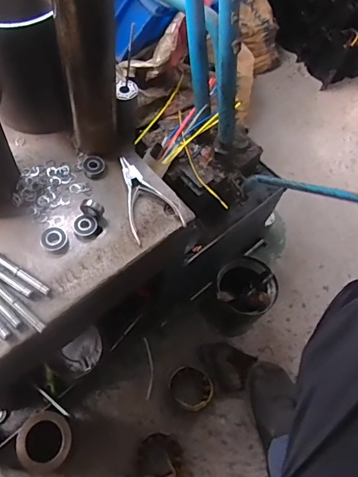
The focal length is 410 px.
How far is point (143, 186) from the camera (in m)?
0.56
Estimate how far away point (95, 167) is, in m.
0.58
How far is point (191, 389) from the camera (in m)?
0.79
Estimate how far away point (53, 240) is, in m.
0.52
